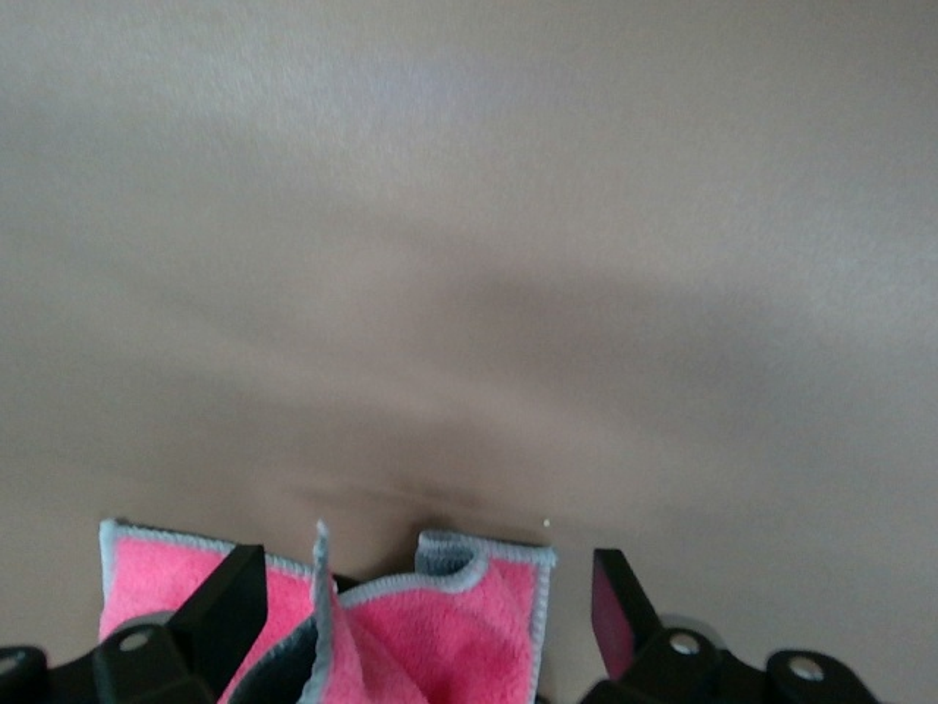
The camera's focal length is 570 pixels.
### I need to point straight at the pink cloth at (425, 624). How much left/right, how much up/down?
0.005 m left, 0.035 m down

### How far does the arm still need to advance before the fingertips are even with the pink cloth at (425, 624)?
Roughly 0.024 m

